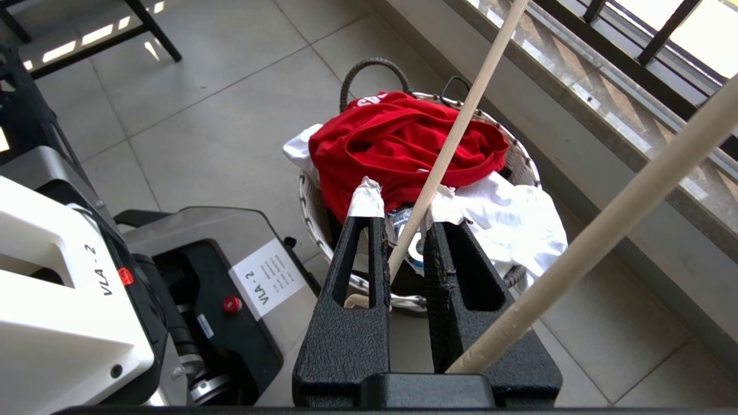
How far is point (332, 65) from where the picture was taken? (Unit: cm) A rough figure will do.
114
Point (166, 113) — depth? (Unit: cm) A rough figure will do.
111
I want to know how far point (462, 180) is from point (245, 214). (Unit: cm) A rough figure will do.
38
